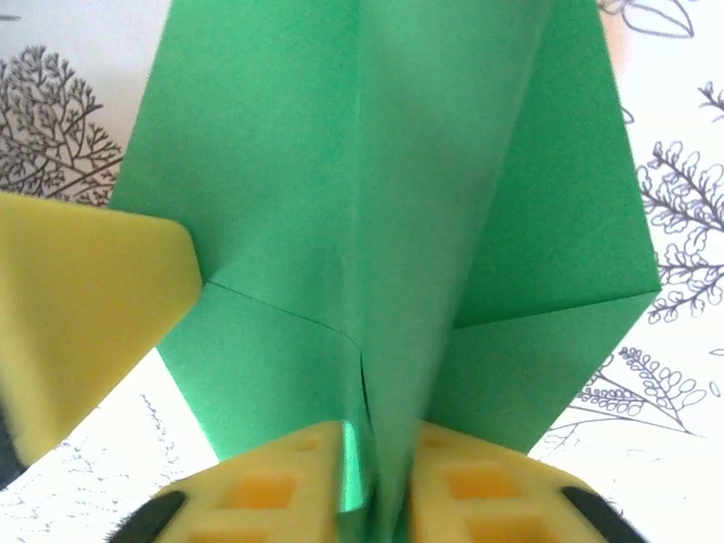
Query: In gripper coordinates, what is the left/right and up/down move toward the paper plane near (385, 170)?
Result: 0.3 cm to the right / 5.4 cm up
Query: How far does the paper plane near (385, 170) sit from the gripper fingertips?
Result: around 5.5 cm
